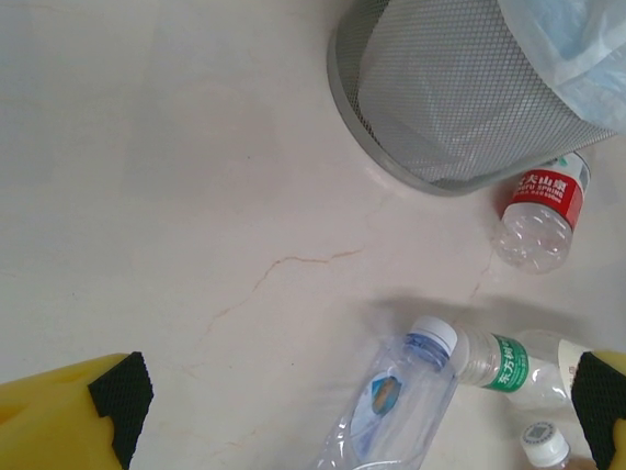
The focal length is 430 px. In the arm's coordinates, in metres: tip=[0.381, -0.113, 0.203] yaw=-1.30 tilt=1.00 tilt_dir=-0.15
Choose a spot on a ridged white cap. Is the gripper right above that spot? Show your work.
Ridged white cap: pixel (430, 326)
Where the gripper would land: (182, 396)
Gap right in the picture: about 0.149 m
Gap up in the picture: about 0.044 m
Picture right, in the arm's axes = (cos(yaw), sin(yaw)) = (cos(-1.30), sin(-1.30)) = (0.267, -0.964)
Picture up, in the arm's axes = (-sin(yaw), cos(yaw)) = (0.964, 0.267)
Move = gap right * picture right + gap up * picture up = 0.149 * (0.267, -0.964) + 0.044 * (0.964, 0.267) = (0.082, -0.132) m
New position = tip + move = (0.381, -0.113) + (0.082, -0.132) = (0.463, -0.245) m
Length of the move = sqrt(0.082^2 + (-0.132)^2) = 0.155 m
Lined up (within 0.02 m)? 0.155 >= 0.02, so no
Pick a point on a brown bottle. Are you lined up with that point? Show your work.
Brown bottle: pixel (546, 449)
Where the gripper would land: (182, 396)
Gap right in the picture: about 0.246 m
Gap up in the picture: about -0.036 m
Picture right, in the arm's axes = (cos(yaw), sin(yaw)) = (cos(-1.30), sin(-1.30)) = (0.267, -0.964)
Picture up, in the arm's axes = (-sin(yaw), cos(yaw)) = (0.964, 0.267)
Move = gap right * picture right + gap up * picture up = 0.246 * (0.267, -0.964) + (-0.036) * (0.964, 0.267) = (0.031, -0.247) m
New position = tip + move = (0.381, -0.113) + (0.031, -0.247) = (0.412, -0.360) m
Length of the move = sqrt(0.031^2 + (-0.247)^2) = 0.249 m
Lined up (within 0.02 m)? 0.249 >= 0.02, so no
